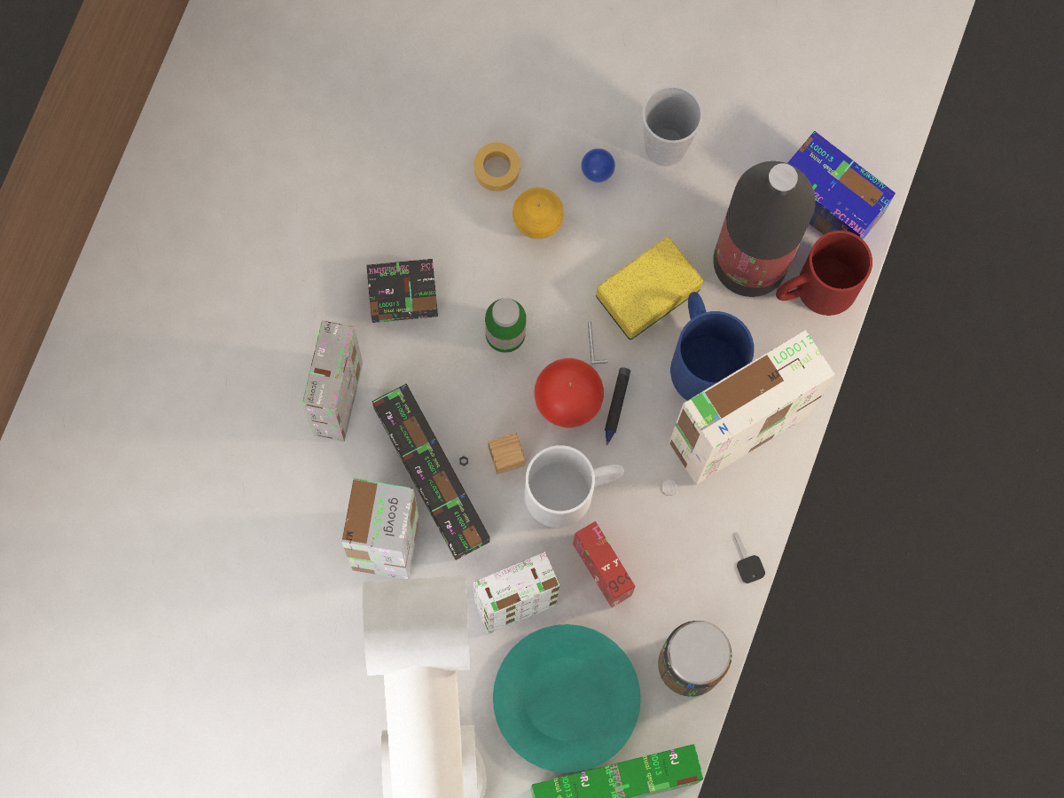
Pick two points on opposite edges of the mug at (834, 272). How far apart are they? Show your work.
Actual size: about 10.3 cm
Opposite edges: (807, 306), (861, 239)
Size in pixels = sqrt((861 - 807)^2 + (306 - 239)^2) = 86 px
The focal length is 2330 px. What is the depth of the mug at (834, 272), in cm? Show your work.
Depth = focal length * actual size / size in pixels = 2330 * 10.3 / 86 = 279.1 cm
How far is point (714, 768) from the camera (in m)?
3.52
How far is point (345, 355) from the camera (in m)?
2.51
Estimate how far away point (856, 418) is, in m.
3.64
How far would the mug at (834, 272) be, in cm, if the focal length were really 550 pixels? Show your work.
Depth = focal length * actual size / size in pixels = 550 * 10.3 / 86 = 65.9 cm
